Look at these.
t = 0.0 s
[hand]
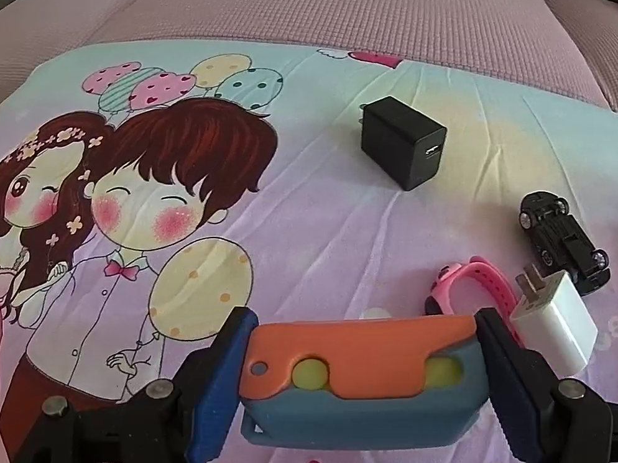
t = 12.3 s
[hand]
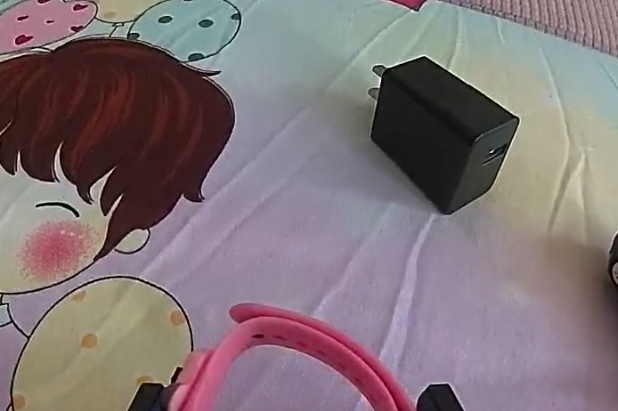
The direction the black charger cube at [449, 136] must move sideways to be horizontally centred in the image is left.
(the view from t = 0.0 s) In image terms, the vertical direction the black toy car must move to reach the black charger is up.
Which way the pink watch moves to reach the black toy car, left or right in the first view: right.
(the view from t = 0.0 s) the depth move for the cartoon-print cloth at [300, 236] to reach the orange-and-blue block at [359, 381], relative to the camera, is closer
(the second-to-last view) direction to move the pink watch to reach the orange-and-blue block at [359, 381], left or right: left
